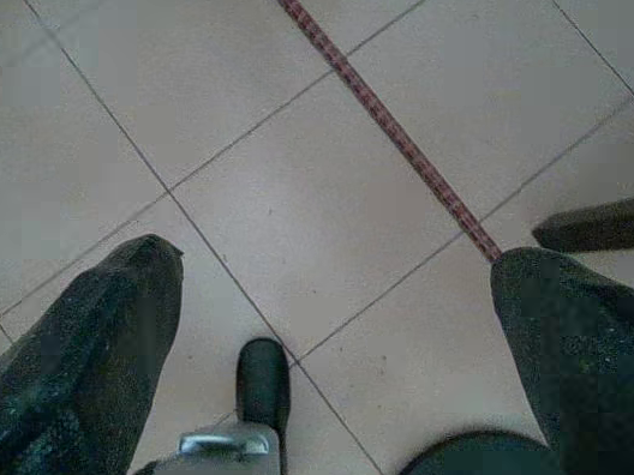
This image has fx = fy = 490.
Tell me the distance from the viewpoint to the spot at pixel (x=528, y=20). Measure in metres. Format: JSON
=> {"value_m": 0.732}
Is the red strip at (x=386, y=119) more than 1.3 m from where the picture was taken? Format: JSON
=> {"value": false}
In this picture, how far from the camera is the spot at pixel (x=344, y=60) in metres? Format: JSON
=> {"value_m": 0.700}
Tell me the distance from the viewpoint to the spot at pixel (x=132, y=181). Measure in metres. Format: JSON
=> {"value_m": 0.668}
Which has the larger depth value, the spot at pixel (x=387, y=461) or the spot at pixel (x=552, y=389)? Format: JSON
=> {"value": "spot at pixel (x=387, y=461)"}
Please tell me the depth of the spot at pixel (x=125, y=390) as seen from the camera. Measure in metres. Format: JSON
=> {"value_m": 0.070}
